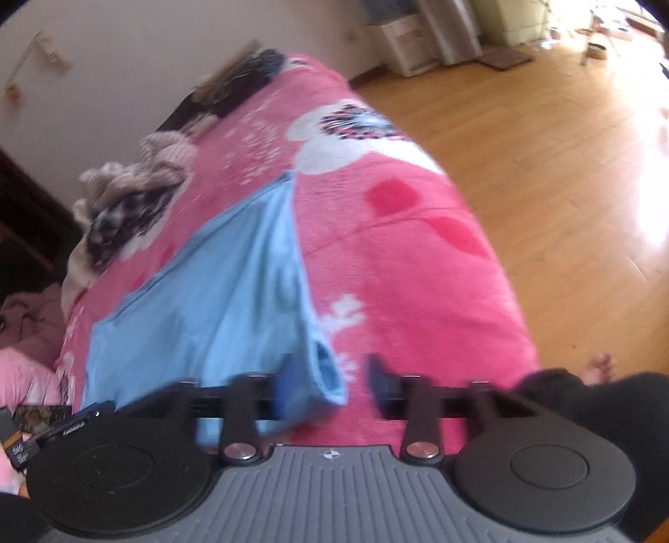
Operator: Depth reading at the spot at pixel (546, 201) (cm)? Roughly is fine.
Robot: about 68 cm
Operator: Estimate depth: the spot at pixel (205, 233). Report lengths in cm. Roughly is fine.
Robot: about 37 cm
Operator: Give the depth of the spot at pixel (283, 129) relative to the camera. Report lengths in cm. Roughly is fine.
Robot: about 45 cm
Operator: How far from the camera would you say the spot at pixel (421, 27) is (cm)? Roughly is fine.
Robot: about 113 cm
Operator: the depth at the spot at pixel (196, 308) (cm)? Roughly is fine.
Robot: about 31 cm
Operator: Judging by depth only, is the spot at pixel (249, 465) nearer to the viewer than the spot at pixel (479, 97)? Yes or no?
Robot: yes
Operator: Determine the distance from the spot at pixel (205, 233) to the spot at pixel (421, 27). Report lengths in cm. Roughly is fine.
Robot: about 161 cm
